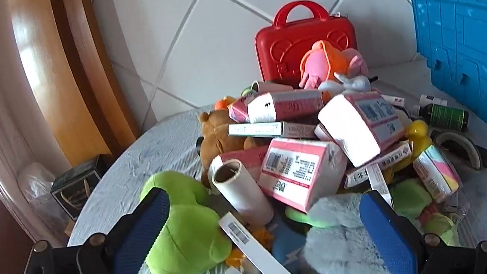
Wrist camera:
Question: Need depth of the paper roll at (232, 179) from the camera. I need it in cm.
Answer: 27.2 cm.

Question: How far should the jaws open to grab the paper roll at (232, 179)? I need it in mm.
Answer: Best guess: 43 mm.

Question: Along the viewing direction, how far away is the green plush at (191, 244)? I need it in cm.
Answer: Somewhere near 25.2 cm.

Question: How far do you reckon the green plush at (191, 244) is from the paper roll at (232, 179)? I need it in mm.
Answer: It comes to 101 mm.

